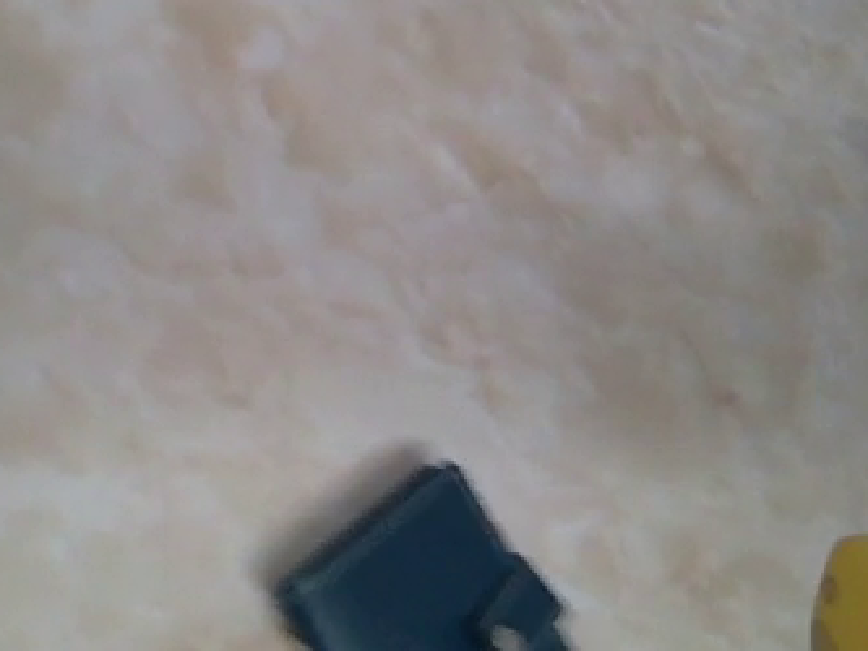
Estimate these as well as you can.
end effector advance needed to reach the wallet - 5.6 inches
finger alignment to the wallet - 1.3 inches to the right, 6.5 inches down
